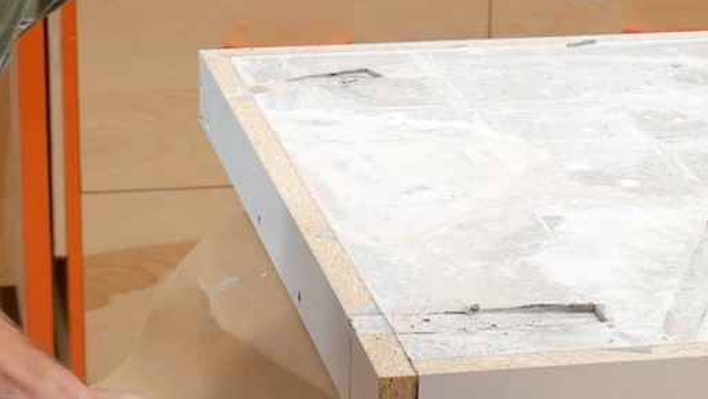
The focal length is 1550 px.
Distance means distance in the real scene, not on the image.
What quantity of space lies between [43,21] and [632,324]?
1.27m

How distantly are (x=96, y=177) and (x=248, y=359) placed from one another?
3.36 feet

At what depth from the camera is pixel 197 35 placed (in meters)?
2.00

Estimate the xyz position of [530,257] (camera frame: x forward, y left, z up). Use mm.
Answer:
(900, -102, -34)

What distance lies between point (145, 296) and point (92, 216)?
0.13 m

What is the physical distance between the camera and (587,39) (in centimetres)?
134

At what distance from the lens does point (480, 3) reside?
205 centimetres

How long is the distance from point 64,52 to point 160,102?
5.6 inches

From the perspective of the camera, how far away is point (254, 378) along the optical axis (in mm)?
1038

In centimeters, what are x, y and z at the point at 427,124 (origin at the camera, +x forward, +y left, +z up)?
(112, -5, 5)

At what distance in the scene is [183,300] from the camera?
1140mm

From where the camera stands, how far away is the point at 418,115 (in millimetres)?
1145

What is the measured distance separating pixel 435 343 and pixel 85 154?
129 cm

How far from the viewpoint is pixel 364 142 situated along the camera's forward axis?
1081 mm

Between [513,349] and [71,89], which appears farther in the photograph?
[71,89]

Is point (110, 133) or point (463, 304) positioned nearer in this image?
point (463, 304)

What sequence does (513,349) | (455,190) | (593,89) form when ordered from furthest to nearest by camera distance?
(593,89) > (455,190) > (513,349)

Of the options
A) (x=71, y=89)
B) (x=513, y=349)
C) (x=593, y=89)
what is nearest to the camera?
(x=513, y=349)

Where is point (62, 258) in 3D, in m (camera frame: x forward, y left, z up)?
(2.09, 0.40, -0.08)

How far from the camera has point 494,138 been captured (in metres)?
1.09

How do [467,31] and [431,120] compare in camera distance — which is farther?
[467,31]

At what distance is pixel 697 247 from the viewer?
912 mm

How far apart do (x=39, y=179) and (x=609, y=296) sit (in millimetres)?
1290
